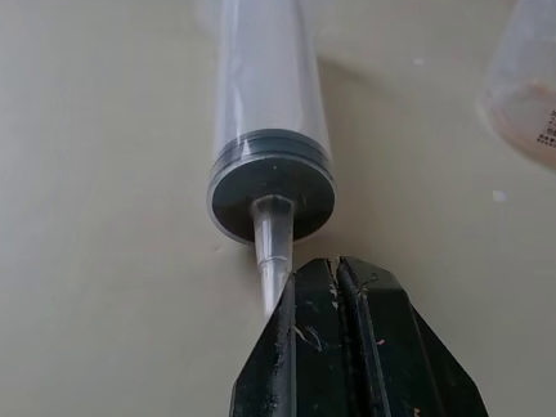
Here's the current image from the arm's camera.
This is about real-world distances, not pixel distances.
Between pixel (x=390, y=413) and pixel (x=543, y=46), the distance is 173 millimeters.
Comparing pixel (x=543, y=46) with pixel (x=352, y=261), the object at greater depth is pixel (x=543, y=46).
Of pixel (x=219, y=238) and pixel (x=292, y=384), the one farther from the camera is pixel (x=219, y=238).
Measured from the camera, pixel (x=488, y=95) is 222 millimeters away.
